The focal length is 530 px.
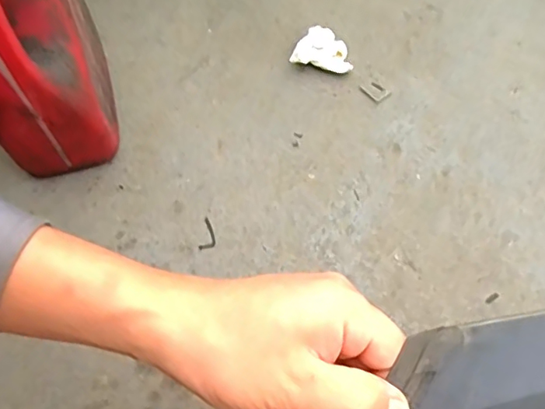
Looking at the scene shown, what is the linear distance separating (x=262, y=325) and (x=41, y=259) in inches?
3.78

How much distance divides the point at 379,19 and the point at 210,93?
23.7 centimetres

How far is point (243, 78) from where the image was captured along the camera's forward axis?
0.636 meters

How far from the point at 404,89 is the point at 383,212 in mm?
160

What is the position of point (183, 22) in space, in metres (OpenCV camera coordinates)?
(-0.113, -0.231, 0.671)

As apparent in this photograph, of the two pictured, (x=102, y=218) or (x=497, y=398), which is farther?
(x=102, y=218)

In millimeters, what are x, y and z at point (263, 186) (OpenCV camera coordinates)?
(-10, -20, 570)

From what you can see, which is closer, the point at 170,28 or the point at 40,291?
the point at 40,291

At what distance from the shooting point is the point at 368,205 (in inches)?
22.11

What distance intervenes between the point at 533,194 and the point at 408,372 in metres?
0.408

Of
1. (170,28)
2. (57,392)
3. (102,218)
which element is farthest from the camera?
(170,28)

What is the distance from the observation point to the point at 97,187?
0.572 metres

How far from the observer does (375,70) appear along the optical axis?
2.070ft

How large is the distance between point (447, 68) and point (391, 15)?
0.344 feet

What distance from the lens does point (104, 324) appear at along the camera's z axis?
223 mm

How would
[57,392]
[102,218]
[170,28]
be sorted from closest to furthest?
1. [57,392]
2. [102,218]
3. [170,28]

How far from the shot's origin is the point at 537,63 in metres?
0.630

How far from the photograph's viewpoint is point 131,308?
222 mm

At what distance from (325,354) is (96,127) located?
386 millimetres

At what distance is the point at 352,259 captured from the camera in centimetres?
53.8

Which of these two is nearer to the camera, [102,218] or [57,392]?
[57,392]

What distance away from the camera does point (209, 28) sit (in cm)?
67.0

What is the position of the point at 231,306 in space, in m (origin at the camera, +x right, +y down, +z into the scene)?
(-0.017, 0.043, 0.222)
